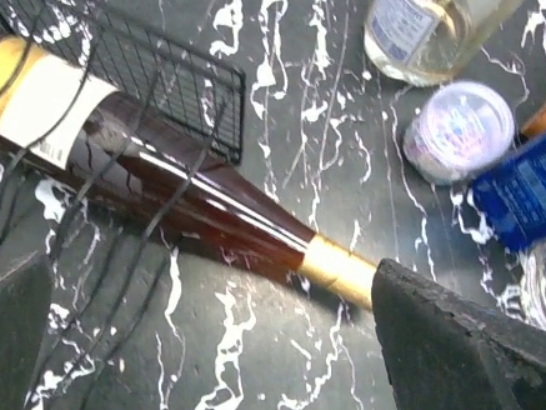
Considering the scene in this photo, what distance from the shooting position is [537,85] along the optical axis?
447 mm

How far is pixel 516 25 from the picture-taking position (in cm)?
45.8

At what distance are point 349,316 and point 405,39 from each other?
0.197 metres

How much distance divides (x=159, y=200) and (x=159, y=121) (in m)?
0.050

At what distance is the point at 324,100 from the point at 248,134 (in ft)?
0.218

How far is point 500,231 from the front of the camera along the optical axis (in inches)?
16.07

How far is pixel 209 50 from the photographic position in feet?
1.411

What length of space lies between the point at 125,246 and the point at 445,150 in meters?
0.232

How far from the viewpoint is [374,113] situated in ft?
1.406

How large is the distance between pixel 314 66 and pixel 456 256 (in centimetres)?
18.0

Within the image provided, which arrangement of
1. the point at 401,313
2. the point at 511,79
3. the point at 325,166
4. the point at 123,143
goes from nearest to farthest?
the point at 401,313 < the point at 123,143 < the point at 325,166 < the point at 511,79

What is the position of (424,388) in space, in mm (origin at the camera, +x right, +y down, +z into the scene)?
(31, 38, 116)

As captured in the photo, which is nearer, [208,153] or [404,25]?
[208,153]

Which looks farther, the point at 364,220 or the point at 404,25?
the point at 364,220

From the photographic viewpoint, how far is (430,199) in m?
0.415

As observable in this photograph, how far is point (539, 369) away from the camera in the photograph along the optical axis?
3.07 inches

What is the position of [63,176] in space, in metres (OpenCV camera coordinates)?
(-0.135, -0.018, 0.336)

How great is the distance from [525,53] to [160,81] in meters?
0.294

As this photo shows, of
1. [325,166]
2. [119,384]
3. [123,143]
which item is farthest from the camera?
[325,166]

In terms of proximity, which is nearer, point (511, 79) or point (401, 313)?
point (401, 313)

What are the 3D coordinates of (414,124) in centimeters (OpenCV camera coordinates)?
(9.9, -5.7, 39.4)

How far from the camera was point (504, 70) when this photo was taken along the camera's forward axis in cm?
44.8

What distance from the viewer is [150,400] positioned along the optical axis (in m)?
0.360
